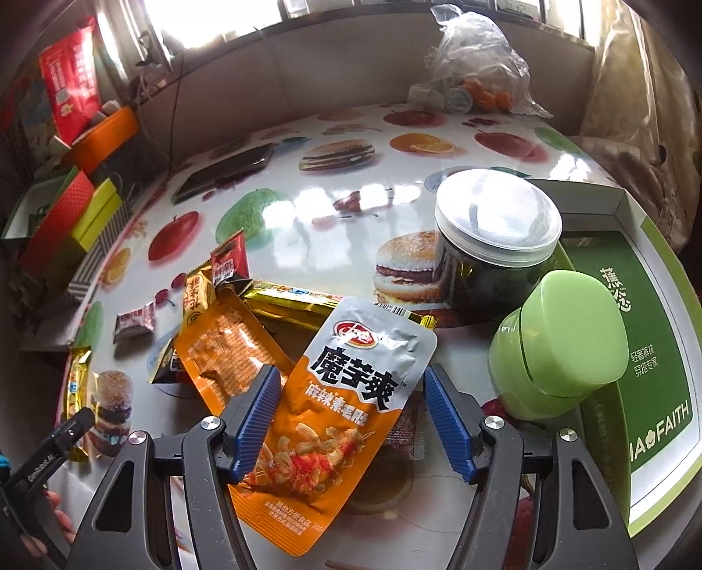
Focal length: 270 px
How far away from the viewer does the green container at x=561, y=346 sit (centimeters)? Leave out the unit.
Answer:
6.8
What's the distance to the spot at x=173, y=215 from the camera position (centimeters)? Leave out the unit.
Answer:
31.1
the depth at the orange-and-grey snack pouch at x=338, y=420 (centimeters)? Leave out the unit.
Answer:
10.5
